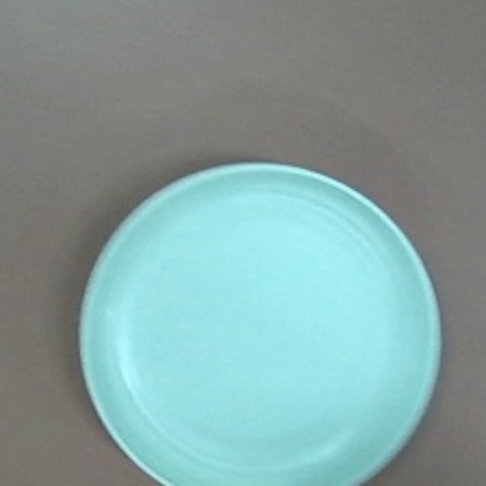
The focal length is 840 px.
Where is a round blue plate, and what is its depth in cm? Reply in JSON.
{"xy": [261, 326], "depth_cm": 48.6}
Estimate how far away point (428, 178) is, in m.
0.476
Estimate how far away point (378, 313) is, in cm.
48.3
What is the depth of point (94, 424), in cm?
50.4
